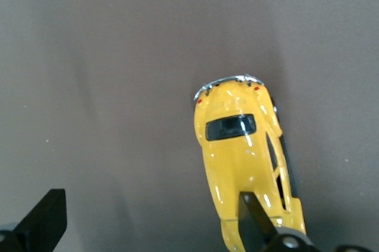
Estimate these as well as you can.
how far to strafe and how far to raise or lower to aim at the car at (242, 150)
[A] 4.5 cm right / 3.0 cm down
[B] 4.5 cm left / 3.0 cm up
[C] 4.5 cm right / 3.0 cm up
[D] 4.5 cm left / 3.0 cm down
C
